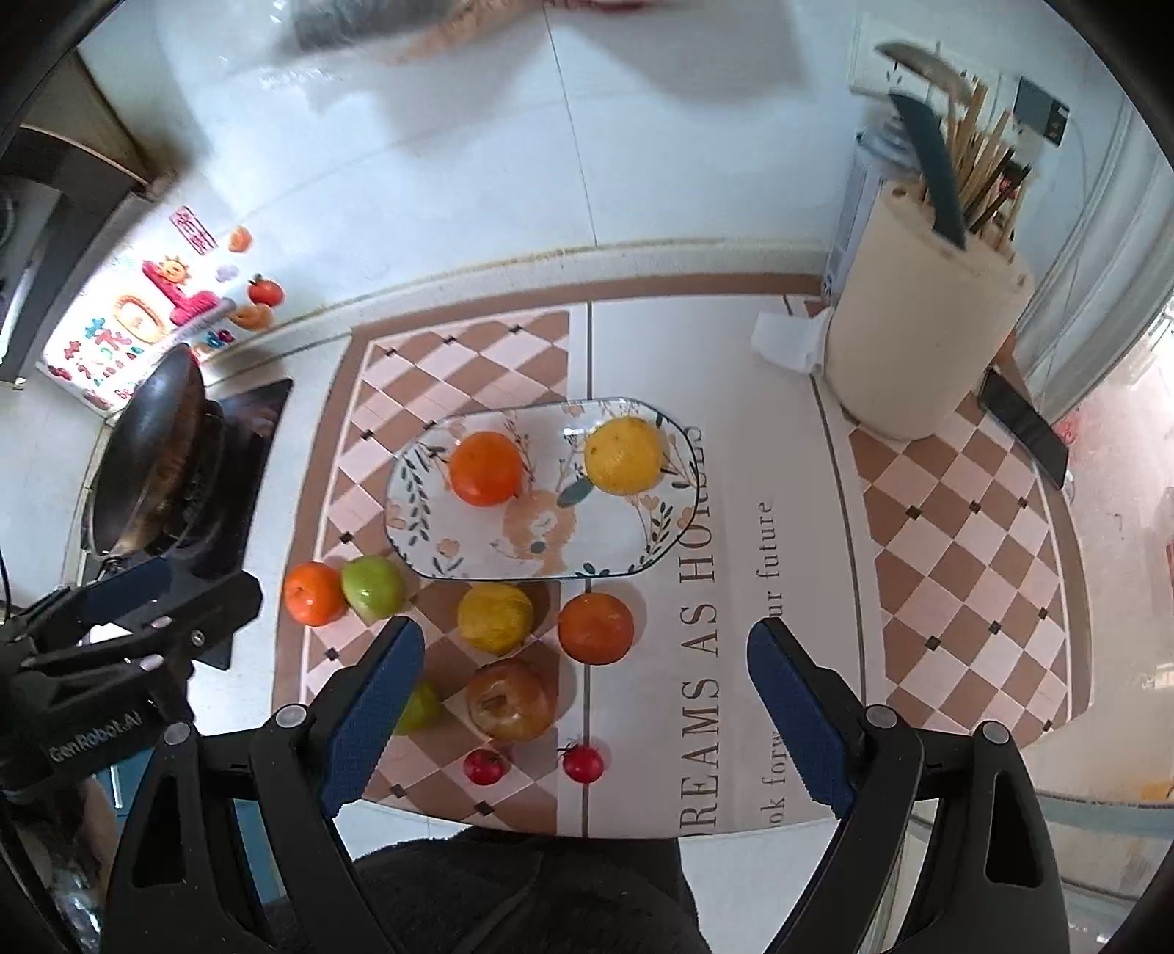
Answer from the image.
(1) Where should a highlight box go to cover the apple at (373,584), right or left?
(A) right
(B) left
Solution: B
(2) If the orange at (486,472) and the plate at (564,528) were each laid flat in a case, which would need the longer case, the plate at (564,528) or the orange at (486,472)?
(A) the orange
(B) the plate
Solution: B
